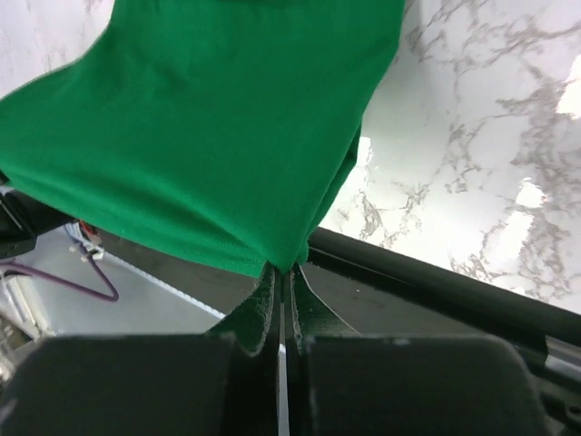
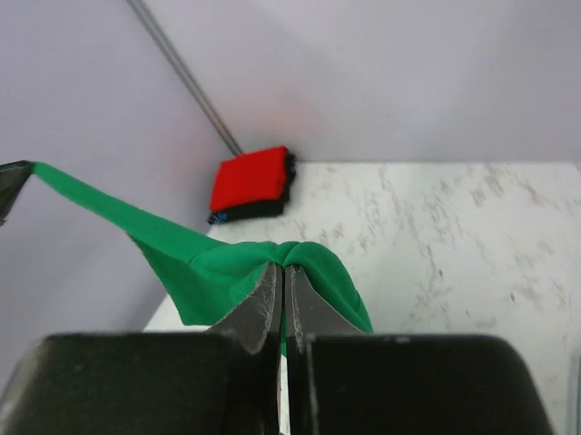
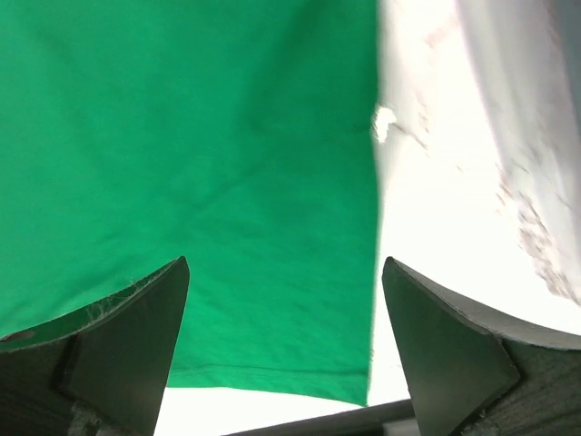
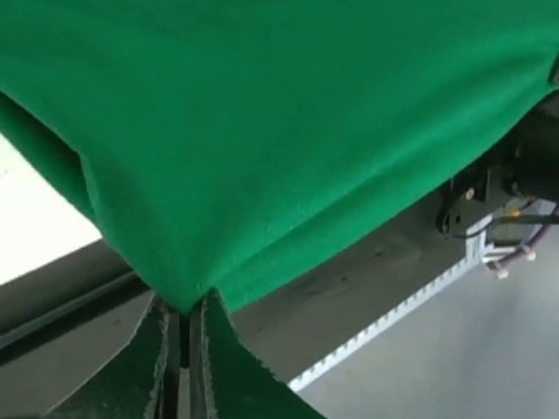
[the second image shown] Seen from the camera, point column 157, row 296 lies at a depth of 1047 millimeters.
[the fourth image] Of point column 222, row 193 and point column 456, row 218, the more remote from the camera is point column 456, row 218.
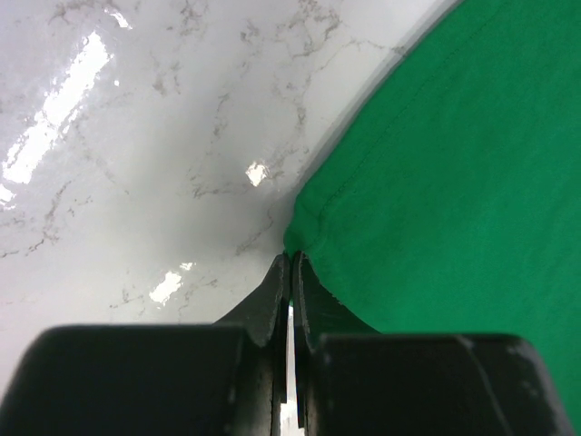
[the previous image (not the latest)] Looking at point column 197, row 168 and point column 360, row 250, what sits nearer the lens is point column 197, row 168.
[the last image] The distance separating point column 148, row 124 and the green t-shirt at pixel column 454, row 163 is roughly 134 millimeters.
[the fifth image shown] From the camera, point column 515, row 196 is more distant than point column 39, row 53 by 86 millimeters.
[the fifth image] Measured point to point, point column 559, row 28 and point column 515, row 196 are 80 millimeters apart.
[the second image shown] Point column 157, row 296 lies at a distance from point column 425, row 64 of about 922 millimeters.
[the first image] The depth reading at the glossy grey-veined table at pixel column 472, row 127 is 199 millimeters.
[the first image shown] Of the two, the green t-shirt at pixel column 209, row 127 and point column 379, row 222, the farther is point column 379, row 222.
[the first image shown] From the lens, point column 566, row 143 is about 179 millimeters away.
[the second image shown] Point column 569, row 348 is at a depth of 538 millimeters.
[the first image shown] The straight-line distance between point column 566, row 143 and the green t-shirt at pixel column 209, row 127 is 187 millimeters.
